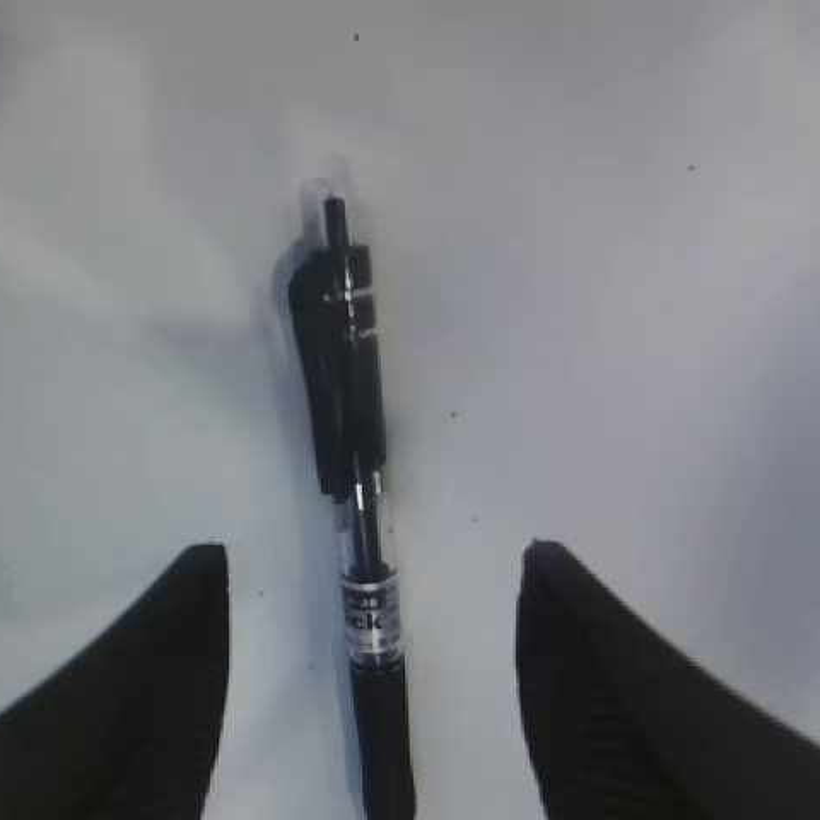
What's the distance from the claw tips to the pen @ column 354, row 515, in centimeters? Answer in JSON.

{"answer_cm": 4.5}

